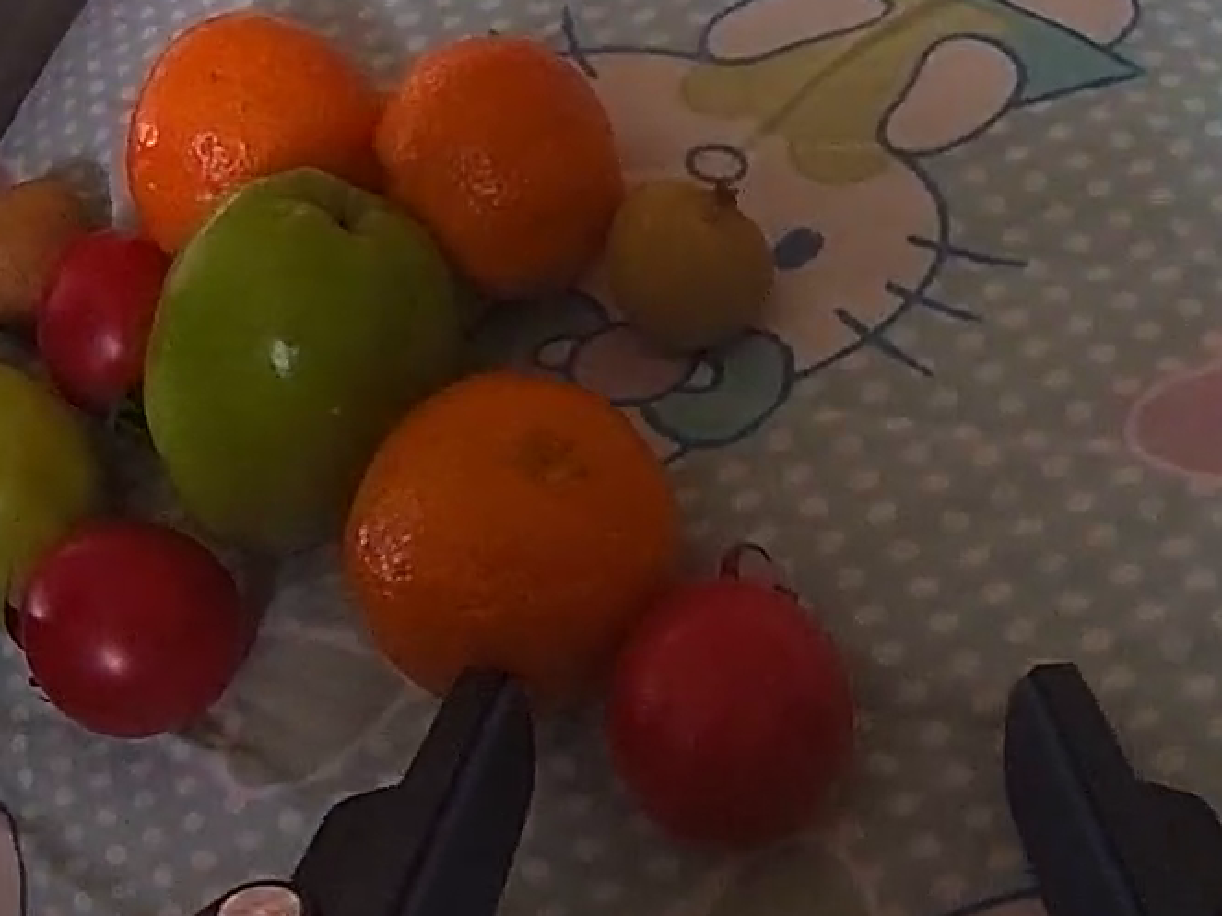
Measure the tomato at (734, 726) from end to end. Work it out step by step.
Real size ~ 2.9 cm
Edge pixels: (667, 592), (789, 836)
Size in the image = sqrt((789 - 667)**2 + (836 - 592)**2) = 273 px
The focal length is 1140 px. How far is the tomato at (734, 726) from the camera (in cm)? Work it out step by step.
Depth = focal length * real size / size in the image = 1140 * 2.9 / 273 = 12.1 cm
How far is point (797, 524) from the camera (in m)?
0.142
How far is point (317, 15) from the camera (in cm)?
18.9
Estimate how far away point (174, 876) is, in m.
0.126
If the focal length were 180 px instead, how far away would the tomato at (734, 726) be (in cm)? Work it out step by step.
Depth = focal length * real size / size in the image = 180 * 2.9 / 273 = 1.9 cm
